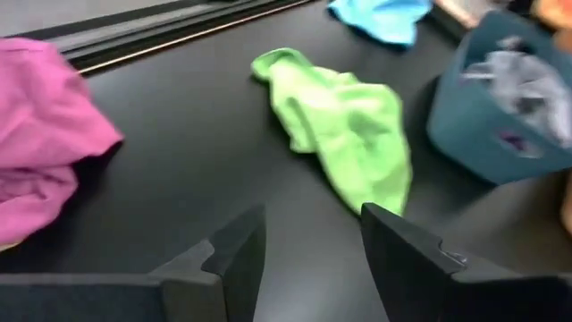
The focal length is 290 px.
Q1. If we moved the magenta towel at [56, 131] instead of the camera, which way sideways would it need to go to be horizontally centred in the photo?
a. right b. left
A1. a

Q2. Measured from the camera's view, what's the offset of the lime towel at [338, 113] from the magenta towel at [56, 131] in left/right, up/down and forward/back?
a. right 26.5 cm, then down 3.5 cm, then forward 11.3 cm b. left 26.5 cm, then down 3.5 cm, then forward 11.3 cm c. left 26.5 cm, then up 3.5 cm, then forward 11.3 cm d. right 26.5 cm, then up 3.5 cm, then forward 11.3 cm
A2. d

